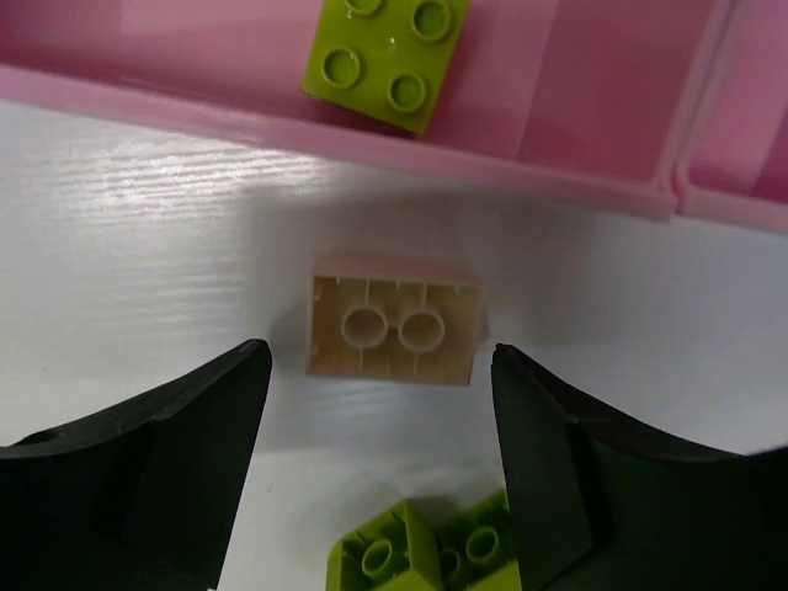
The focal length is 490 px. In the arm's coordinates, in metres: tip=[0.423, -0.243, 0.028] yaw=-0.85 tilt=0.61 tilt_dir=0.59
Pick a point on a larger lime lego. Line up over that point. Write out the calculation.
Larger lime lego: at (382, 52)
Where the gripper would land: (374, 354)
Offset right in the image: about 0.002 m
Offset up in the image: about 0.082 m
Image right, in the arm's axes = (cos(yaw), sin(yaw)) = (cos(-0.85), sin(-0.85)) = (0.660, -0.751)
Image up, in the arm's axes = (-sin(yaw), cos(yaw)) = (0.751, 0.660)
Move = offset right * image right + offset up * image up = 0.002 * (0.660, -0.751) + 0.082 * (0.751, 0.660) = (0.063, 0.053) m
Target = tip + move = (0.423, -0.243) + (0.063, 0.053) = (0.486, -0.190) m
Distance to move = sqrt(0.063^2 + 0.053^2) = 0.082 m
Lined up to begin with (within 0.02 m)? 0.082 >= 0.02, so no
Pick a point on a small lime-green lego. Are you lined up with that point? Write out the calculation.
Small lime-green lego: at (389, 554)
Where the gripper would land: (374, 354)
Offset right in the image: about 0.004 m
Offset up in the image: about -0.071 m
Image right, in the arm's axes = (cos(yaw), sin(yaw)) = (cos(-0.85), sin(-0.85)) = (0.660, -0.751)
Image up, in the arm's axes = (-sin(yaw), cos(yaw)) = (0.751, 0.660)
Move = offset right * image right + offset up * image up = 0.004 * (0.660, -0.751) + (-0.071) * (0.751, 0.660) = (-0.051, -0.050) m
Target = tip + move = (0.423, -0.243) + (-0.051, -0.050) = (0.372, -0.293) m
Distance to move = sqrt((-0.051)^2 + (-0.050)^2) = 0.071 m
Lined up (within 0.02 m)? 0.071 >= 0.02, so no
